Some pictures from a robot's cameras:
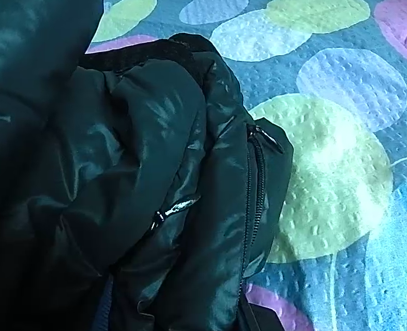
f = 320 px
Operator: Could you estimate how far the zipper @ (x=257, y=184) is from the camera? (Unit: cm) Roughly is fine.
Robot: 12cm
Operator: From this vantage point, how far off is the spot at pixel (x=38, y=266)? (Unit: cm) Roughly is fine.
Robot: 8cm
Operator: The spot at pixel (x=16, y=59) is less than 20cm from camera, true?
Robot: yep
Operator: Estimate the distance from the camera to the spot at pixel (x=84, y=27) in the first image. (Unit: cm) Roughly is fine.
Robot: 10cm
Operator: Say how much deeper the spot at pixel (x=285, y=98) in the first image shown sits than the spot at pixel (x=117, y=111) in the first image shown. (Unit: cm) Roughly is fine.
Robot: 8cm
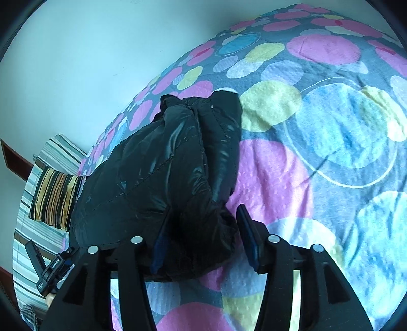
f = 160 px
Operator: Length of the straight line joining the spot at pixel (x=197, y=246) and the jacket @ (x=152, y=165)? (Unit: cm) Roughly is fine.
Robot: 9cm
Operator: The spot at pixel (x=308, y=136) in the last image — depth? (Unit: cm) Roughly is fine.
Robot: 13cm
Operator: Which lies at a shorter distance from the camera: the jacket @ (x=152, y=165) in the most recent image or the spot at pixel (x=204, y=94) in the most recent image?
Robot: the jacket @ (x=152, y=165) in the most recent image
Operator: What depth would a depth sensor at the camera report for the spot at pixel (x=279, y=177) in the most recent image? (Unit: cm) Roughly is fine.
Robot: 13cm
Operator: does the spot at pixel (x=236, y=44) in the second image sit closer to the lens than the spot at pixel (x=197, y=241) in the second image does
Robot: nope
